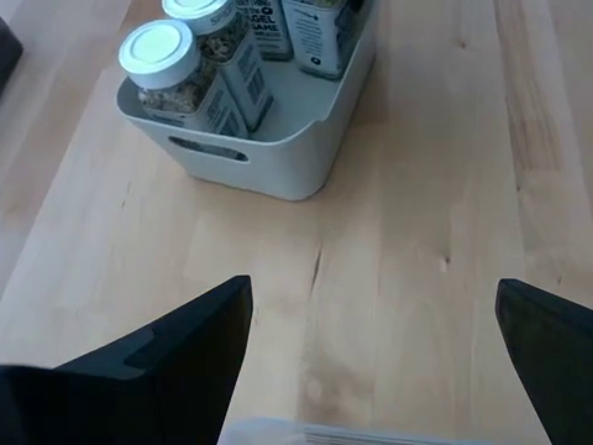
Question: Which one is more distant from the lens: the spot at (555, 181) or the spot at (272, 119)?
Answer: the spot at (272, 119)

Question: Distance between the spot at (258, 250) and the spot at (272, 119) please
Answer: 11.8 centimeters

Question: Which is at a greater distance from the camera, the spot at (258, 250) or the spot at (19, 132)?
Answer: the spot at (19, 132)

Question: Can you measure the spot at (555, 181) to the spot at (136, 146)?
Answer: 33.8 centimeters

Question: Which lies at the greater depth: the spot at (454, 194) or the spot at (394, 367)?
Answer: the spot at (454, 194)

Question: At what distance from the camera does the spot at (136, 146) appear?
Answer: 36.1 centimeters

Question: need distance the spot at (394, 367) to the spot at (19, 132)
Answer: 39.6 centimeters

